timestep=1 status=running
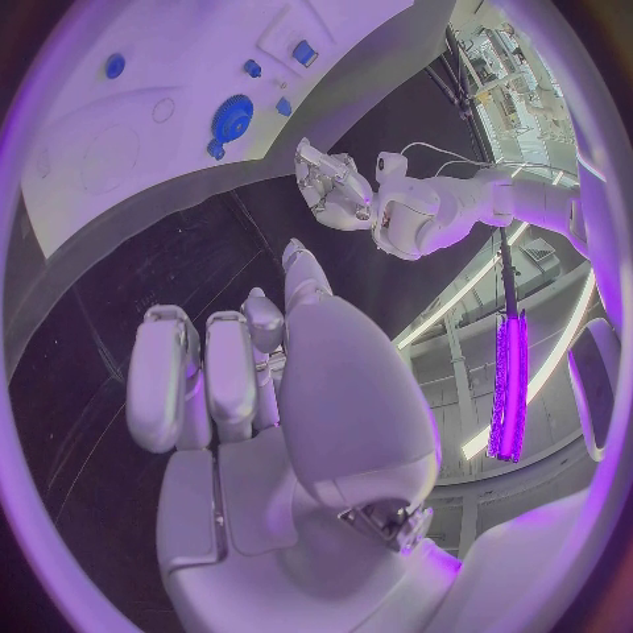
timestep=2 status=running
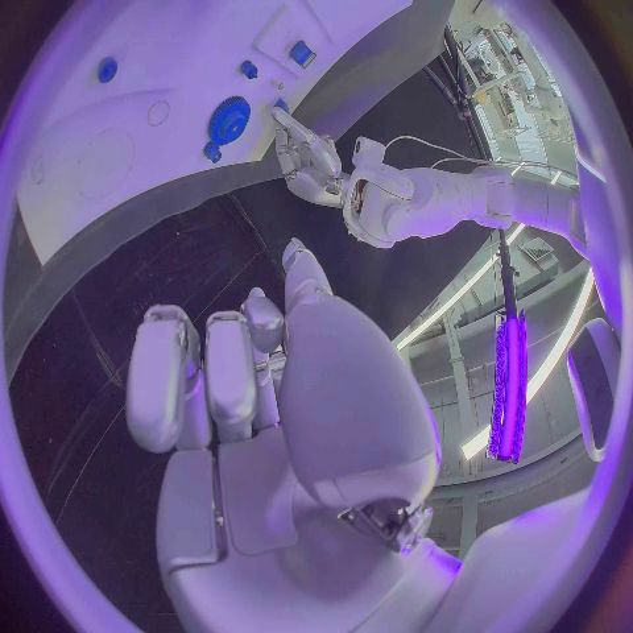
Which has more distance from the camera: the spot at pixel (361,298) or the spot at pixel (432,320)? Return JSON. {"estimate": "spot at pixel (432,320)"}
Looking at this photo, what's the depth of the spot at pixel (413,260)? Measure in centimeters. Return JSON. {"estimate_cm": 108.1}
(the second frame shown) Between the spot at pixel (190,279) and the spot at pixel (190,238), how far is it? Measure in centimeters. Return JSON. {"estimate_cm": 14.8}
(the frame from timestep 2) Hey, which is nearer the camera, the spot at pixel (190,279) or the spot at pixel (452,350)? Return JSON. {"estimate": "spot at pixel (190,279)"}
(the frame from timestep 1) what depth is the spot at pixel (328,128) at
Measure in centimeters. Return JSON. {"estimate_cm": 42.3}
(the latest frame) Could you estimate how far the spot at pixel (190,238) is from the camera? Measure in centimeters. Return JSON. {"estimate_cm": 62.7}
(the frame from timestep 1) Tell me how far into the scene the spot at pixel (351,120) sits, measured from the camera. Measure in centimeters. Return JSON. {"estimate_cm": 46.7}
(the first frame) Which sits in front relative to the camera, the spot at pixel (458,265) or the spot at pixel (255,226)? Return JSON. {"estimate": "spot at pixel (255,226)"}
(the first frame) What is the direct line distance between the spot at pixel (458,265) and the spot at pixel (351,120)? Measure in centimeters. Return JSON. {"estimate_cm": 119.3}
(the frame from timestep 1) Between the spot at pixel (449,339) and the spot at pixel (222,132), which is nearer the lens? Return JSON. {"estimate": "spot at pixel (222,132)"}
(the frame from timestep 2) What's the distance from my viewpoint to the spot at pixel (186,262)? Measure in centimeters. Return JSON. {"estimate_cm": 64.4}
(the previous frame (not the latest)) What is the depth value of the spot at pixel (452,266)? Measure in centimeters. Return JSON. {"estimate_cm": 108.4}
